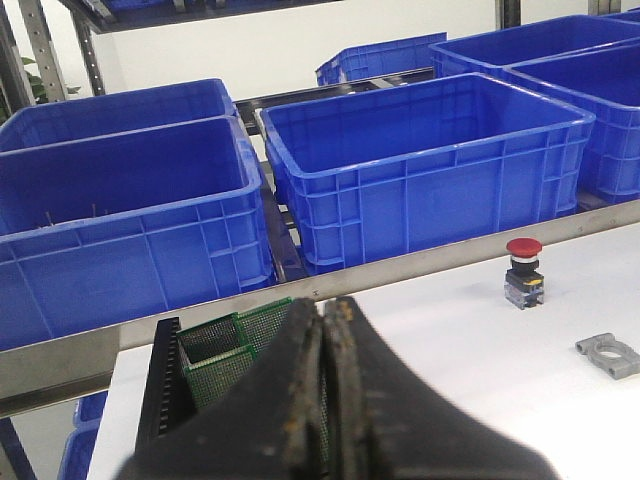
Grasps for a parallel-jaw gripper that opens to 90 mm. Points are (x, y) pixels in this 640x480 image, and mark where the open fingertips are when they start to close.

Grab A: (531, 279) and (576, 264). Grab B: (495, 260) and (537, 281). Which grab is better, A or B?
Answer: B

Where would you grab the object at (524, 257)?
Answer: [[497, 267], [551, 269]]

